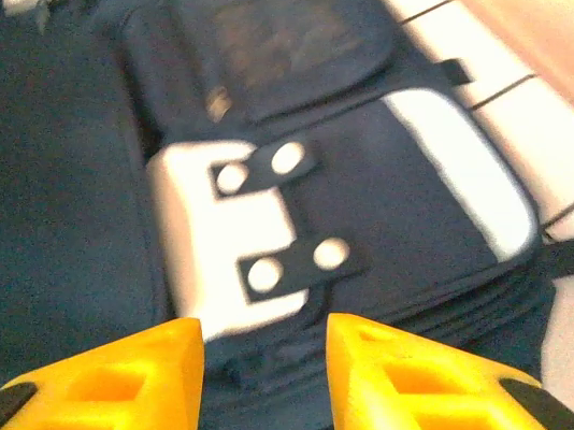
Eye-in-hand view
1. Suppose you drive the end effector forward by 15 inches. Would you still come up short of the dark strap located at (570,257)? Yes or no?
no
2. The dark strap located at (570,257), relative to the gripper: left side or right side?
right
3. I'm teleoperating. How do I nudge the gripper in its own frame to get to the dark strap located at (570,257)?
8.3 inches right, 3.9 inches down, 6.4 inches forward
